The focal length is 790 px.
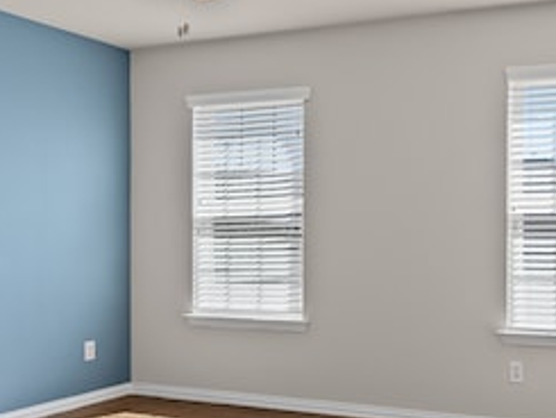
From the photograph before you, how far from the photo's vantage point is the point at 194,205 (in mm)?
5943

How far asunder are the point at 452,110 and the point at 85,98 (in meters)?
2.63

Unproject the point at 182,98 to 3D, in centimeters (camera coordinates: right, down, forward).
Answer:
(-66, -81, 598)

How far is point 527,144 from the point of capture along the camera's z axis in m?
4.52

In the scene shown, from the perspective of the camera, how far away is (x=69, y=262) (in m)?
5.77

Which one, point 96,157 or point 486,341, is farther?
point 96,157

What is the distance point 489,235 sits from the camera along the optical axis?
465cm

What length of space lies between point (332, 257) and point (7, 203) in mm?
2048

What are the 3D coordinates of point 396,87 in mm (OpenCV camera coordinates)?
(758, -777, 4998)

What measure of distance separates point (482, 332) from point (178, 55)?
2997 mm

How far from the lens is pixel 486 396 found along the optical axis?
183 inches

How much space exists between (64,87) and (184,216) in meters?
1.20

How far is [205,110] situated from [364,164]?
4.49 feet

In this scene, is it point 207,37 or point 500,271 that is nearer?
point 500,271

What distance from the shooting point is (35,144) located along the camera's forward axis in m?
5.53

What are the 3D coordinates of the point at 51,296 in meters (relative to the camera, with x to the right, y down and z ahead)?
(-1.45, 0.57, 5.64)

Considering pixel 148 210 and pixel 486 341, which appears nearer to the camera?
pixel 486 341

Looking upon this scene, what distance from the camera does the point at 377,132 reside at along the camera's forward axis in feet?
16.6

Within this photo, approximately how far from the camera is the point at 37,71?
218 inches

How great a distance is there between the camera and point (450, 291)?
15.7 feet

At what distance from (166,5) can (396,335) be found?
2.46 metres
